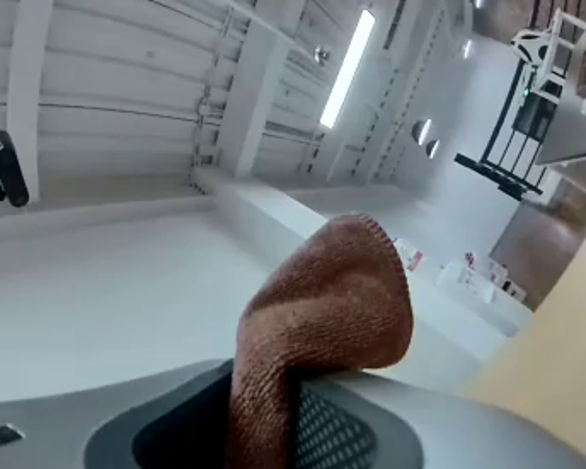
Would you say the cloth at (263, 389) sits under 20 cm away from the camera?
Yes.
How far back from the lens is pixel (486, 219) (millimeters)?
4214 mm.
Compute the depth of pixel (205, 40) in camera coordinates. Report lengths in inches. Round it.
57 in.
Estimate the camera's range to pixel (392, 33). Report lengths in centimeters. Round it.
265 cm.
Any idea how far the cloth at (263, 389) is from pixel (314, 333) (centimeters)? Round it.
3 cm.
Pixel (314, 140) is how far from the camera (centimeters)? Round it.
305 cm.
